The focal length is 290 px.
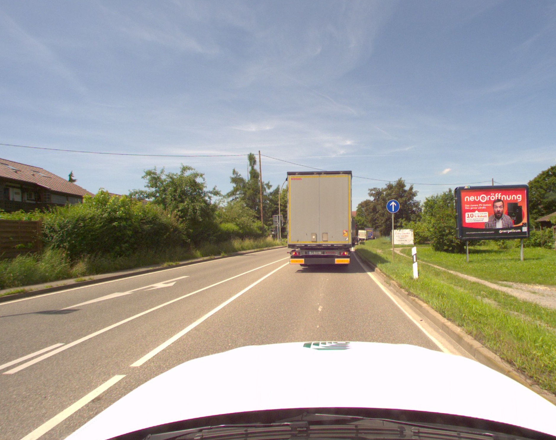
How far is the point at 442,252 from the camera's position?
64.8 feet

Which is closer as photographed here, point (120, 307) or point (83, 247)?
point (120, 307)

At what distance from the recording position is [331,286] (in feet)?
26.7

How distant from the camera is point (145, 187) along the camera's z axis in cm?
2027

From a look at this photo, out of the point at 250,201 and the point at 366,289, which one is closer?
the point at 366,289

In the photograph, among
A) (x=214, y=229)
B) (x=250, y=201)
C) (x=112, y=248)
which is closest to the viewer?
(x=112, y=248)

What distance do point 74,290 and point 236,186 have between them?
36.2 m

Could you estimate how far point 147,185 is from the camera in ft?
67.0

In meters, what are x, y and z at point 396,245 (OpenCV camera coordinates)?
(13.83, 2.85, 31.45)

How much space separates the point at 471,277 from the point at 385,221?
2711 centimetres

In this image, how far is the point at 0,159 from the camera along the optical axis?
115ft

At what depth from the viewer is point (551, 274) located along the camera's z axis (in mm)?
9505

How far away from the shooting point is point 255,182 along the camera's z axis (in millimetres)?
46940

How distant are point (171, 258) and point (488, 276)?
1559 centimetres

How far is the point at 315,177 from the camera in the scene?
11396mm

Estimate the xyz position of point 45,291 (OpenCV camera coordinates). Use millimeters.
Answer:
(-6212, 1948, 8890)

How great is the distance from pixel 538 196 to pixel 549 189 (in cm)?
235

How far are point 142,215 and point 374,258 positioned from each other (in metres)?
11.7

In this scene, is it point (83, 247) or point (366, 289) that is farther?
point (83, 247)

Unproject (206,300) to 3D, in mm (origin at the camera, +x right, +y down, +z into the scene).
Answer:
(-1617, 1885, 7050)

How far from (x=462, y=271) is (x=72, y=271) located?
15440 mm

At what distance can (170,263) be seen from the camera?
47.2 feet

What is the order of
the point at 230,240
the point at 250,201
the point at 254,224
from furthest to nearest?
1. the point at 250,201
2. the point at 254,224
3. the point at 230,240
